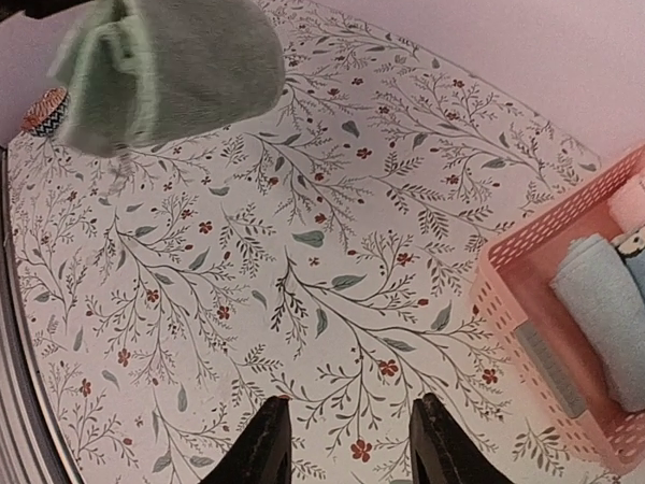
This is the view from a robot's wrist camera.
Starting at the middle of the photo, does the path to the pink towel at pixel (643, 201) head towards or away from the left border?

away from

To get the pink towel at pixel (643, 201) centred in the shot as soon as possible, should the camera turn right or left?

right

